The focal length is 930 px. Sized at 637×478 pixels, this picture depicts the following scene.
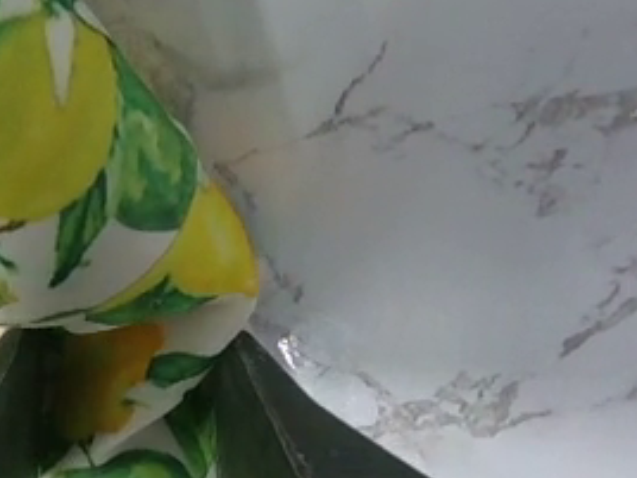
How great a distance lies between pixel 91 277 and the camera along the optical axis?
0.111 meters

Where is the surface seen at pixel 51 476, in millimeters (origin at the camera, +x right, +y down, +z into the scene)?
(-41, 37, 139)

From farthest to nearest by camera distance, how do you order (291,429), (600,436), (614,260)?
1. (600,436)
2. (614,260)
3. (291,429)

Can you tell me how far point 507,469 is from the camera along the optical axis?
15.7 centimetres

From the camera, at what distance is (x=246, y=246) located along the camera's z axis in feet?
0.423

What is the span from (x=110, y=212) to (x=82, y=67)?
1.7cm

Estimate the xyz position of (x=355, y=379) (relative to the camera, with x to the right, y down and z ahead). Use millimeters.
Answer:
(5, 22, 151)

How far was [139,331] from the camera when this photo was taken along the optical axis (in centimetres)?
12.7

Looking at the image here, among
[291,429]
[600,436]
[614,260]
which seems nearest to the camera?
[291,429]

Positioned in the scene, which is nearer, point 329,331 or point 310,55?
point 310,55

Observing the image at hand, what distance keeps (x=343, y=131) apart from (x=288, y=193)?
1.3 centimetres

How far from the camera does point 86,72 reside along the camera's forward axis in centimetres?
10.1

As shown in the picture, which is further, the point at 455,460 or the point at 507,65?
the point at 455,460

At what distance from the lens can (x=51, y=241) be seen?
10.6 centimetres

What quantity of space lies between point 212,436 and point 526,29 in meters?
0.076

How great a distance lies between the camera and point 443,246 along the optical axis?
130 millimetres

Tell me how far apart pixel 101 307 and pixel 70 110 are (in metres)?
0.028

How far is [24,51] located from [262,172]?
0.042 m

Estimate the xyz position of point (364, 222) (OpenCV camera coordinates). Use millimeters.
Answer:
(6, -2, 130)

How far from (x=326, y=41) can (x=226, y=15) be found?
1.3cm

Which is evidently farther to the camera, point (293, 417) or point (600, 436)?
point (600, 436)

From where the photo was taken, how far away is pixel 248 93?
12.1 cm

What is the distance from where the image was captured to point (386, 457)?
0.314 feet
